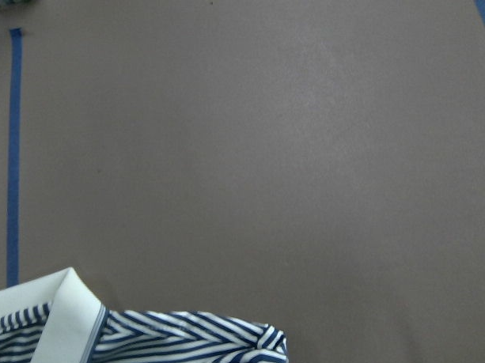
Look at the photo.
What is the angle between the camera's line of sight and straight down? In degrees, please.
19 degrees

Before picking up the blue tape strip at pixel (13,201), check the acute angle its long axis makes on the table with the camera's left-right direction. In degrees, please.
80 degrees

